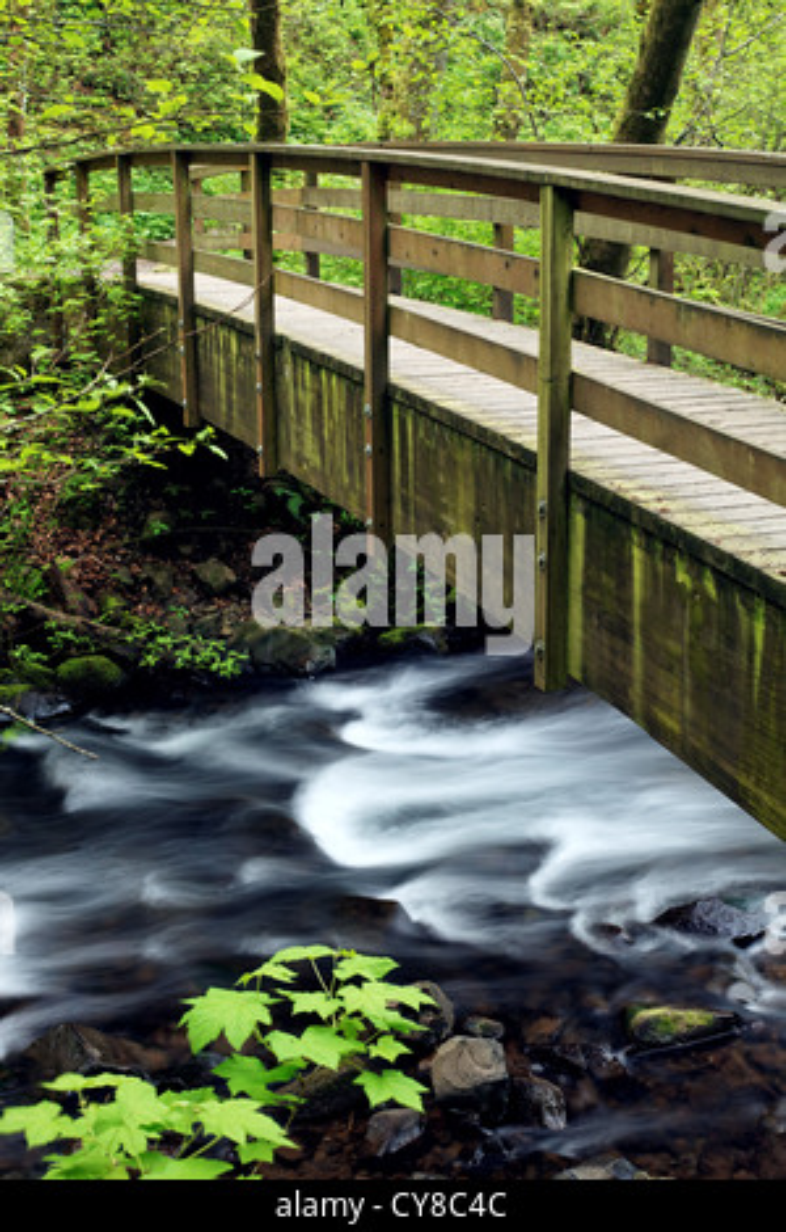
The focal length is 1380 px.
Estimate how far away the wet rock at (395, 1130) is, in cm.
539.8
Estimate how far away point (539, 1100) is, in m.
5.582
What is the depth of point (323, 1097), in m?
5.500
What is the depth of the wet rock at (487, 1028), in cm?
609.8
